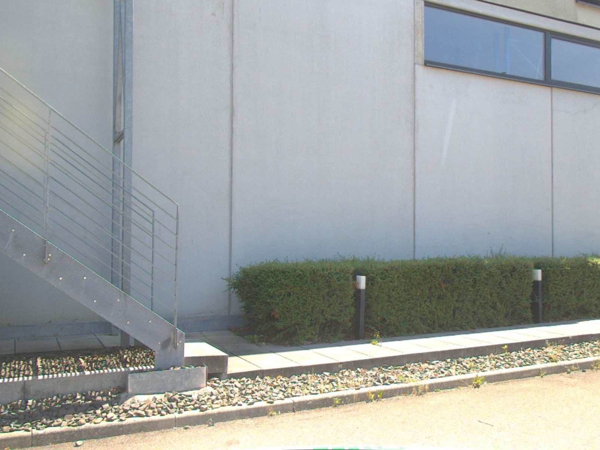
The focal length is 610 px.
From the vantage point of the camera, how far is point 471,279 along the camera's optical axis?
25.8 feet

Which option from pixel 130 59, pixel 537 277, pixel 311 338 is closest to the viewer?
pixel 130 59

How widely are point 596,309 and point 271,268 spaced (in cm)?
531

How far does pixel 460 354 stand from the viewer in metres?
6.55

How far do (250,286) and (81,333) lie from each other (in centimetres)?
196

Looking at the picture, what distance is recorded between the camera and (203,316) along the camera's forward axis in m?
7.67

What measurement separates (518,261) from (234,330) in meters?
3.96

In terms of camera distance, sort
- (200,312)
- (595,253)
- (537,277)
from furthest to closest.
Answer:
1. (595,253)
2. (537,277)
3. (200,312)

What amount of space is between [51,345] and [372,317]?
363 centimetres

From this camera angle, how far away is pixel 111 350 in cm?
601

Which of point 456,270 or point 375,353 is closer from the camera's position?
point 375,353

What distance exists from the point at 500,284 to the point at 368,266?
1.99 metres

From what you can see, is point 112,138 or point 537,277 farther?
point 537,277

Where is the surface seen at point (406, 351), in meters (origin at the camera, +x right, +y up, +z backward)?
(1.12, -1.28, -6.36)

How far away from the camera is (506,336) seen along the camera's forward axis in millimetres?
7170

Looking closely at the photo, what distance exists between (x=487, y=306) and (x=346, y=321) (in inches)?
85.4

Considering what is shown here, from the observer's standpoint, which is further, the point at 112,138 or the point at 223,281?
the point at 223,281

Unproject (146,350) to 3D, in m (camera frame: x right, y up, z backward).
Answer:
(-1.41, -1.10, -5.64)

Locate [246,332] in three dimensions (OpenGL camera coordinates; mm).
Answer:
(-653, -1253, -7483)

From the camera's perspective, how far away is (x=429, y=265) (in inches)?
298

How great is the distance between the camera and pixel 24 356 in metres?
5.87

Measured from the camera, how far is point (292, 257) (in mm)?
8144

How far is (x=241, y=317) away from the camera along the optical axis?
7797 mm
